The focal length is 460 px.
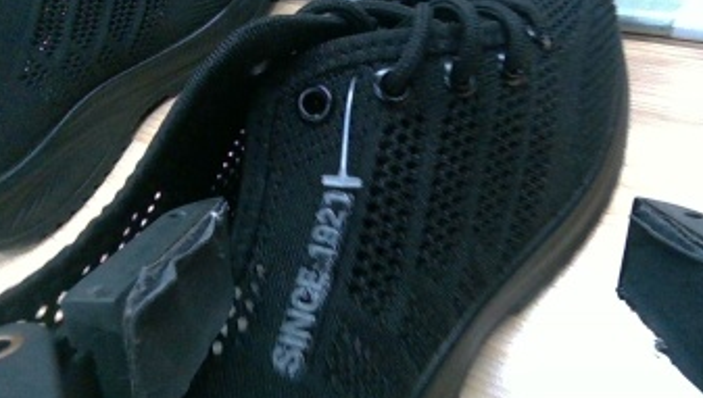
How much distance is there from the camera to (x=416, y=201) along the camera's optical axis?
113 millimetres

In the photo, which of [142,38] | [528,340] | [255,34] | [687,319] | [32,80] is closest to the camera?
[687,319]

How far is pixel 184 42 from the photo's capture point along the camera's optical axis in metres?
0.287

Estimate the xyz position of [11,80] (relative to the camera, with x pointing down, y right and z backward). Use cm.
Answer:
(-5.8, -16.6, -23.3)

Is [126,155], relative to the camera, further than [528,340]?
Yes

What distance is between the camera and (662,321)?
0.077m

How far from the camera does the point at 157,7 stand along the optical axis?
271mm

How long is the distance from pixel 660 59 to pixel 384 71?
0.159 metres

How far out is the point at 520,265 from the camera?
130 millimetres

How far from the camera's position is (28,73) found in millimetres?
236

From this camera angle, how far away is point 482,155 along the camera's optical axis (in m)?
0.120

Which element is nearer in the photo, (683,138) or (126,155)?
(683,138)

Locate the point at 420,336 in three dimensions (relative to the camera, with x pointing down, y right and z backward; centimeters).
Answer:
(3.5, 1.8, -11.4)

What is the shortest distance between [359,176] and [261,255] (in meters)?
0.032

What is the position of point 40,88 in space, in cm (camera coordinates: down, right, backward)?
(-5.6, -15.7, -24.1)

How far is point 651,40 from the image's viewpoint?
0.657 feet

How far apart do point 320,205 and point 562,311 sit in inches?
3.76

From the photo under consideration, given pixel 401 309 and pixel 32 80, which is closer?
pixel 401 309

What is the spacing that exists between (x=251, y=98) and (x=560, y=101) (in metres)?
0.091

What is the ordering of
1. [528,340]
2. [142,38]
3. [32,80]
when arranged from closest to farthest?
[528,340] < [32,80] < [142,38]

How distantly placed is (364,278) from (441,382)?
0.038m

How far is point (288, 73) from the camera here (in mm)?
117

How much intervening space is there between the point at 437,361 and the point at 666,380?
0.075 metres
